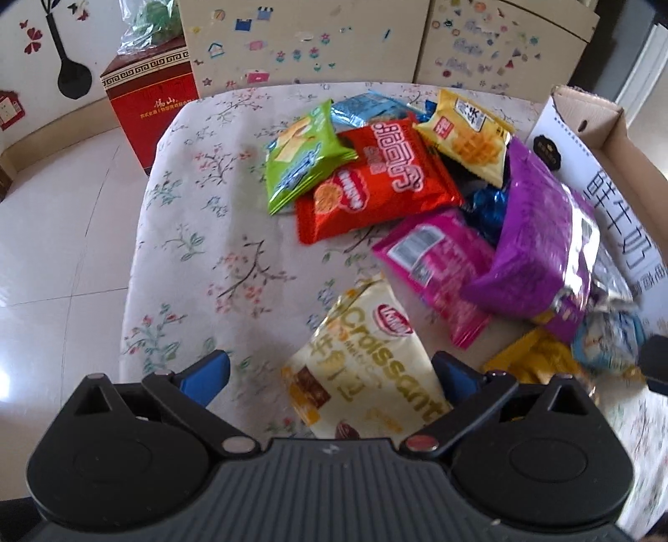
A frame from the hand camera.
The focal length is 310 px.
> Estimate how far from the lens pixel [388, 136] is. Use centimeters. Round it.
Estimated at 20 cm.
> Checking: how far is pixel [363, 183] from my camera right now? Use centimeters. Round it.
Somewhere near 19 cm.
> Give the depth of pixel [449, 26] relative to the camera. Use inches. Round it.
Somewhere near 10 in.
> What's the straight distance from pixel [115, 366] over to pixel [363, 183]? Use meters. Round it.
The distance is about 0.50 m.
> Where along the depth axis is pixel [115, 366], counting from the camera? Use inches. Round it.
17 in or so.
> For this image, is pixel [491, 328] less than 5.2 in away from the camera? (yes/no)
No.
